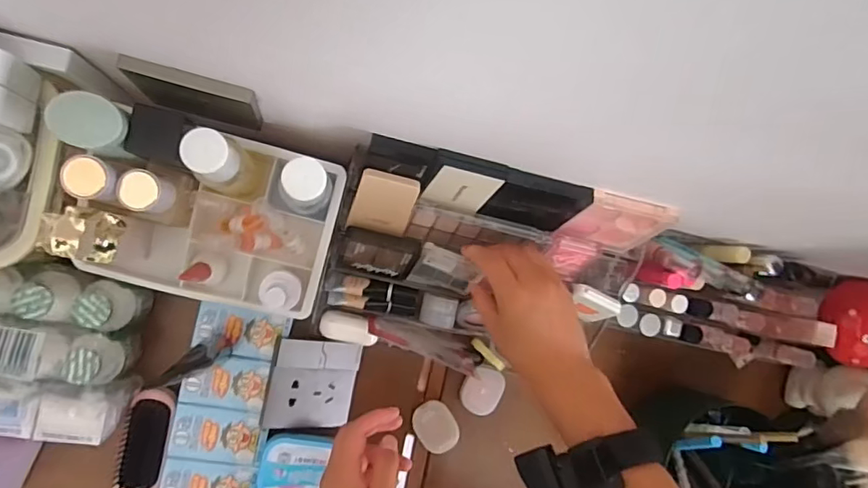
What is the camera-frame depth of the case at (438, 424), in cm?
54.6
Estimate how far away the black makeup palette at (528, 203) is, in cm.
44.1
